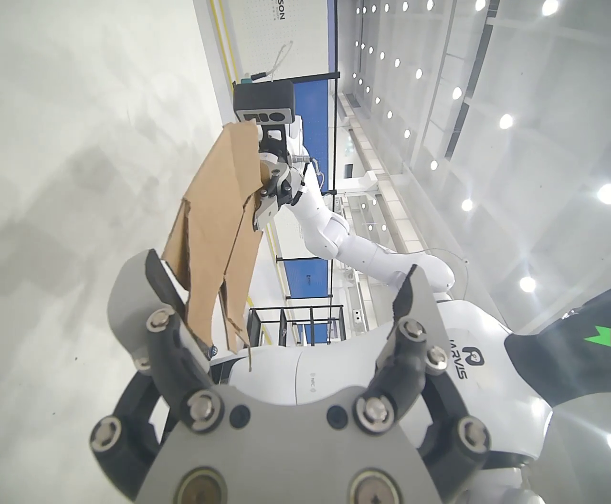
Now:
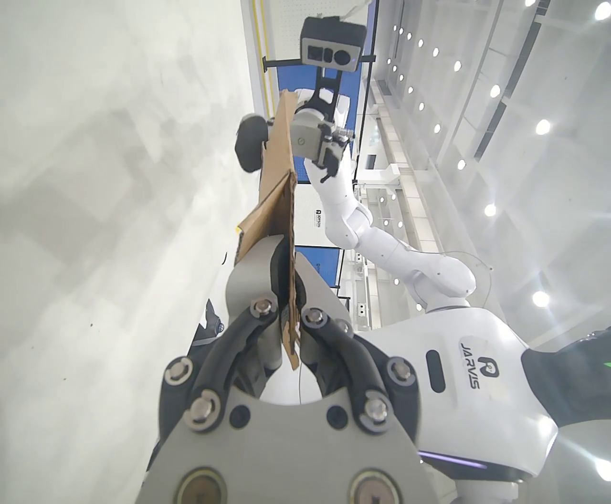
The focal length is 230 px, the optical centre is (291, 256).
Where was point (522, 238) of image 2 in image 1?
[501, 228]
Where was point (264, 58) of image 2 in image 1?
[234, 82]
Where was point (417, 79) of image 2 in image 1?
[383, 90]
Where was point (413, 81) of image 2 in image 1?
[379, 92]
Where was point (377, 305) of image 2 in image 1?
[372, 310]
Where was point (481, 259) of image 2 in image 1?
[466, 252]
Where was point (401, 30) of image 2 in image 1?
[362, 46]
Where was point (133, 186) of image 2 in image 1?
[111, 222]
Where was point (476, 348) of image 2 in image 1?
[459, 339]
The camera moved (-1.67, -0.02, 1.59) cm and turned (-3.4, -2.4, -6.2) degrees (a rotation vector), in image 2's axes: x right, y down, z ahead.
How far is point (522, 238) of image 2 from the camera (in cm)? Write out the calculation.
Match in image 1: (501, 228)
Lens distortion: too large to triangulate
Depth ≈ 341.2 cm
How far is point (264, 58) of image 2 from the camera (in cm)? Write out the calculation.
Match in image 1: (234, 82)
Lens distortion: too large to triangulate
Depth ≈ 235.2 cm
